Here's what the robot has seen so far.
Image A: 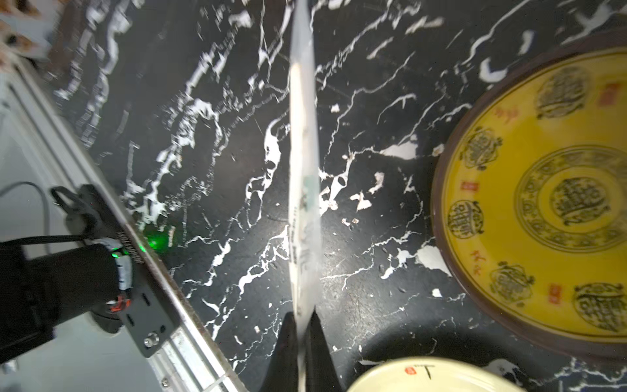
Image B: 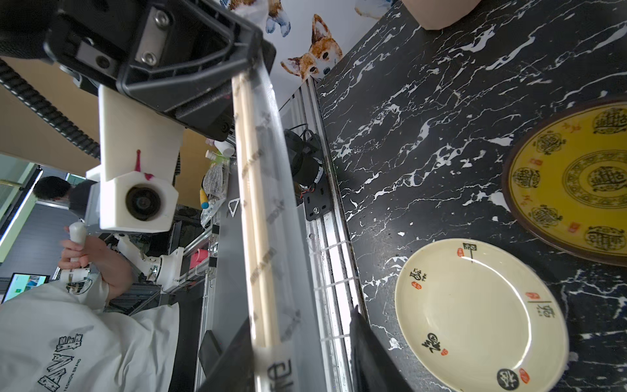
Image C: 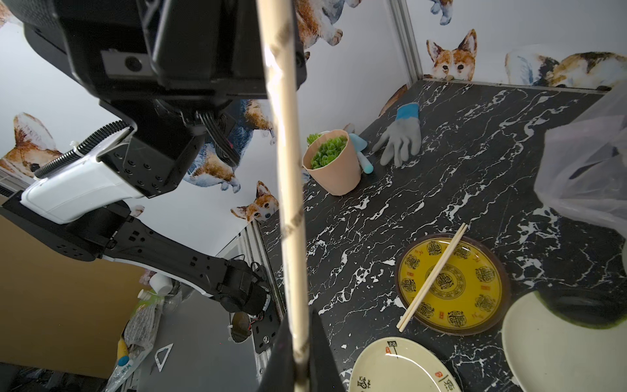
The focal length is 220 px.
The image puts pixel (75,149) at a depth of 22.6 cm.
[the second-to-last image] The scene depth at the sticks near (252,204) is 8.1 cm.
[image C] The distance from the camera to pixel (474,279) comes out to 33.3 cm.
